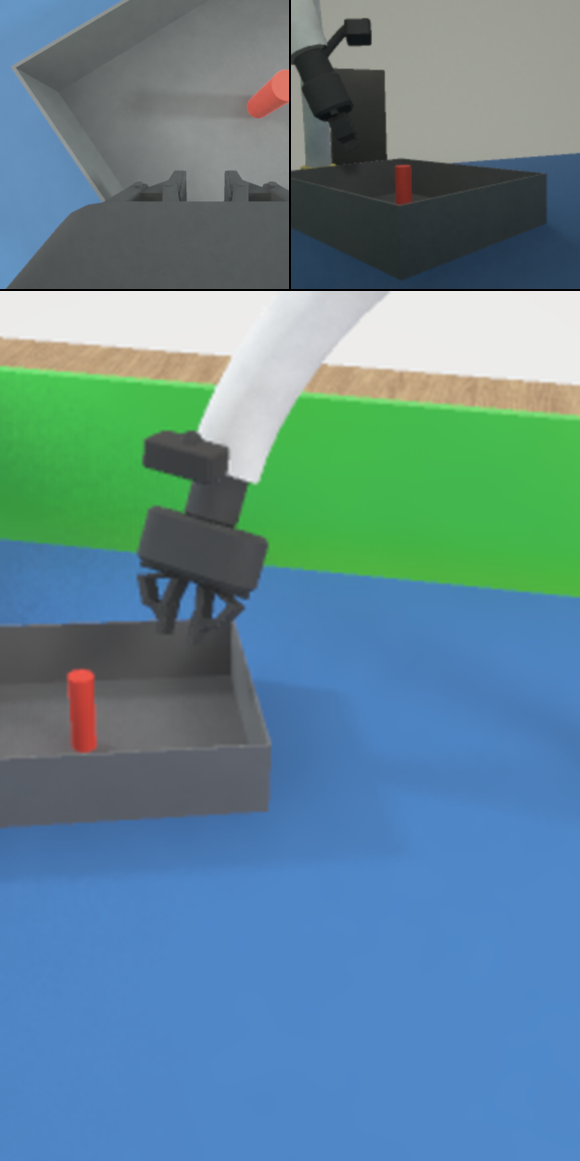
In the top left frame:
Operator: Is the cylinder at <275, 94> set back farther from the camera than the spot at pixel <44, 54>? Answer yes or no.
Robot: No
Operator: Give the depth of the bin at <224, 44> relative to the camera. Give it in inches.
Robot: That's 9.7 inches.
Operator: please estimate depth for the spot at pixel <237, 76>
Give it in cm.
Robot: Around 24.2 centimeters.
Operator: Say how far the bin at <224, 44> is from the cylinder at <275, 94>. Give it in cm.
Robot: 10.0 centimeters
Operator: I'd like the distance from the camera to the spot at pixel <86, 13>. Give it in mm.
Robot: Somewhere near 270 millimeters.
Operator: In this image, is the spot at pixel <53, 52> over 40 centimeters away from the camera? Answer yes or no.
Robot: No
